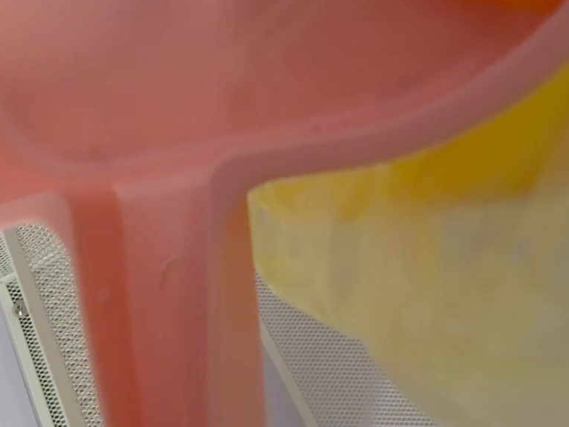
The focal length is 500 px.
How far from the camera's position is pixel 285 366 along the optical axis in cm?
37.5

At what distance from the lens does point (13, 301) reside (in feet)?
1.189

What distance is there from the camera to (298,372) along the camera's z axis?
37.4 centimetres

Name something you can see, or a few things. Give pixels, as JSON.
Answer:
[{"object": "dustpan", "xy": [136, 1]}]

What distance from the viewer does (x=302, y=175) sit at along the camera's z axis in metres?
0.063

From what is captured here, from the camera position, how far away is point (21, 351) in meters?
0.347
